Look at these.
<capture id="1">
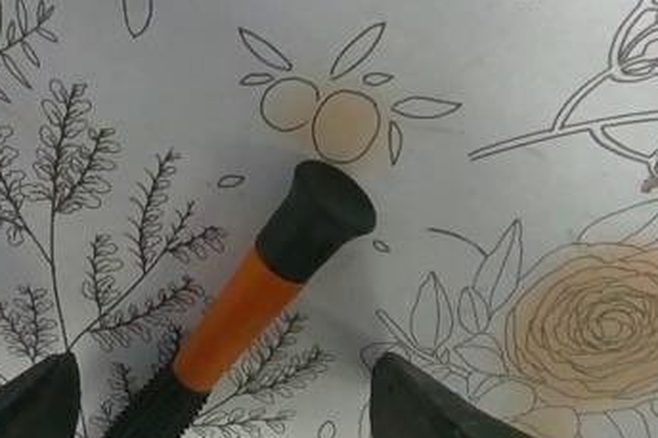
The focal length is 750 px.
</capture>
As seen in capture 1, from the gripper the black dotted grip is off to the left.
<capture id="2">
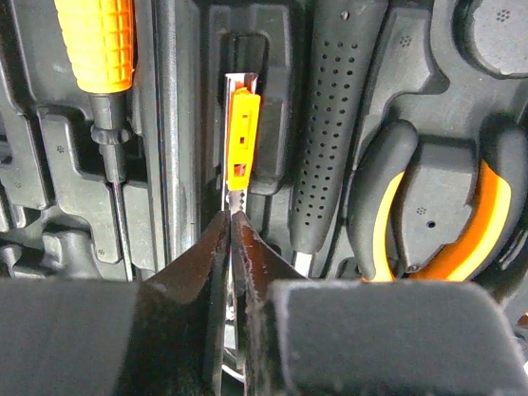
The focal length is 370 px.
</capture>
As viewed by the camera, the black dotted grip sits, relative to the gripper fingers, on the right.
